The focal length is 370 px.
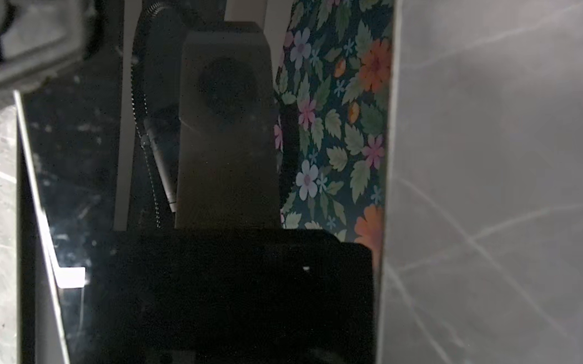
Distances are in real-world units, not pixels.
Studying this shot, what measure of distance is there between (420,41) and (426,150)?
0.027 m

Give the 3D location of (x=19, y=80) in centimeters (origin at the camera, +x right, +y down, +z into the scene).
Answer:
(-5.2, -1.9, 6.5)

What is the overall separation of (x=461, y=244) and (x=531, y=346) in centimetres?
2.8

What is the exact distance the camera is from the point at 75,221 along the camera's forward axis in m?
0.074

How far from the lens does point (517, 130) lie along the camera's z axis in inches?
4.13

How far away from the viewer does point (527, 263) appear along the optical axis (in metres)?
0.105

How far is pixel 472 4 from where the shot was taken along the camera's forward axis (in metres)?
0.106

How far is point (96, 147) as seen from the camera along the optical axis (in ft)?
0.237

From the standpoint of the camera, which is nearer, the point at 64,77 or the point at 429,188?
the point at 64,77

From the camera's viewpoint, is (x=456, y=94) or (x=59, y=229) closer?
(x=59, y=229)

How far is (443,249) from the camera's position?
4.25 inches

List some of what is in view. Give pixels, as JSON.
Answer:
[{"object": "phone", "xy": [214, 144]}]

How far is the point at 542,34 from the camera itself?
0.104 m

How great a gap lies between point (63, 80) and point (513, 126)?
0.105 meters

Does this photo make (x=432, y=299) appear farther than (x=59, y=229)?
Yes

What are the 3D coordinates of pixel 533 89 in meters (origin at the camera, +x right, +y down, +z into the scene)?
(0.056, -0.020, 0.104)

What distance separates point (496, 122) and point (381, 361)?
6.7 cm

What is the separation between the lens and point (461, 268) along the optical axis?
0.107 m
